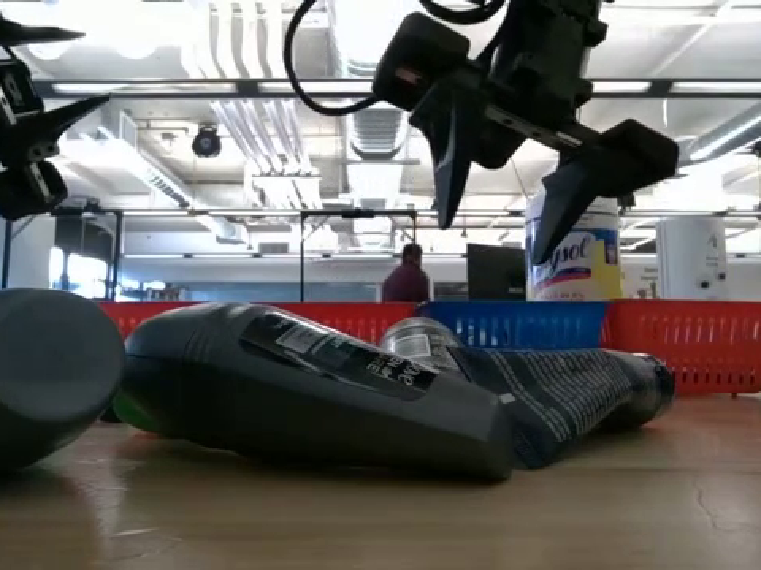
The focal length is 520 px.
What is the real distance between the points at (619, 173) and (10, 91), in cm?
47.9
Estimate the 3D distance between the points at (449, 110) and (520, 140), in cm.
9.3
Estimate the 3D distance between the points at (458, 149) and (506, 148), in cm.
10.9
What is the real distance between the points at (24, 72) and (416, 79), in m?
0.37
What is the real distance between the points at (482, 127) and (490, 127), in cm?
0.5
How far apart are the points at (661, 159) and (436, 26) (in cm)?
15.4
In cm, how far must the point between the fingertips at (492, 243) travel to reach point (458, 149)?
5.8
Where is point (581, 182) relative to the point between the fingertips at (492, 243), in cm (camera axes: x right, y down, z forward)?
5.0, -3.5, -0.4
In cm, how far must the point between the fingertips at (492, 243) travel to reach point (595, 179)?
6.9
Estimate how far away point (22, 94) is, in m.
0.45
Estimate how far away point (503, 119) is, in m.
0.32
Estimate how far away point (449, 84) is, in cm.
27.4
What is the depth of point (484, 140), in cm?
37.3
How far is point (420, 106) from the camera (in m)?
0.30
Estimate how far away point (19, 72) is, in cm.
44.8
